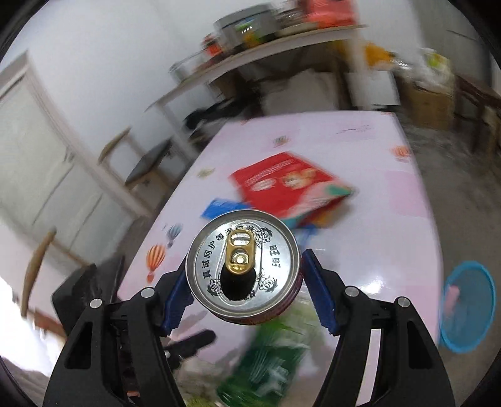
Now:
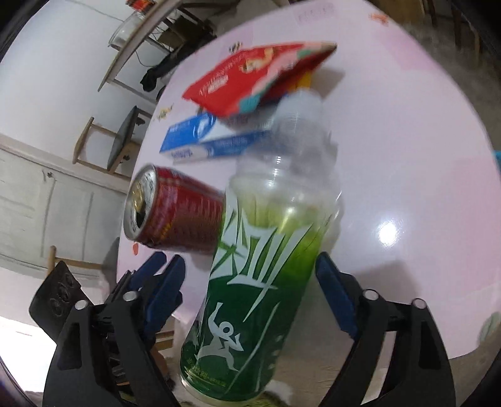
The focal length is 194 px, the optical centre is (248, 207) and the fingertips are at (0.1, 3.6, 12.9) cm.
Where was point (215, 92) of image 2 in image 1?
[260, 192]
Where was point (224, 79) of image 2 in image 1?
[268, 182]
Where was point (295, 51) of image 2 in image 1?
[328, 184]
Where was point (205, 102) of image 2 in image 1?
[250, 196]
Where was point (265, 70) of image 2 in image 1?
[301, 193]
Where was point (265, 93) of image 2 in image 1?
[300, 221]
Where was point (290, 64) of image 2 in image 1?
[322, 202]
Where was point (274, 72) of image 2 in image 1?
[309, 206]
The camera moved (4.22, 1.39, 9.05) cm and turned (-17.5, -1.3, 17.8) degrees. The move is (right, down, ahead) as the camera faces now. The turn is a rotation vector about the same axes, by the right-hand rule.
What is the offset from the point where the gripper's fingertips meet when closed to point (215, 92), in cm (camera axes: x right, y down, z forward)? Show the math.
In image 1: (260, 192)
Lens distortion: too large to triangulate
Estimated depth ≈ 19.1 cm
Right of the camera ≈ -3.7 cm
Down from the camera ≈ -13.2 cm
From the fingertips = (right, down, depth) - fingertips = (-3.7, -13.2, 19.1) - (0.1, 3.6, 12.9) = (-3.8, -16.8, 6.2) cm
Would the fingertips close on that exact spot? no
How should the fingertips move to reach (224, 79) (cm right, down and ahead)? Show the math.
In image 1: (268, 182)
Lens distortion: too large to triangulate
Estimated depth ≈ 19.8 cm
Right of the camera ≈ -2.9 cm
Down from the camera ≈ -15.6 cm
From the fingertips = (right, down, depth) - fingertips = (-2.9, -15.6, 19.8) - (0.1, 3.6, 12.9) = (-3.0, -19.2, 6.9) cm
Would the fingertips close on that exact spot? no
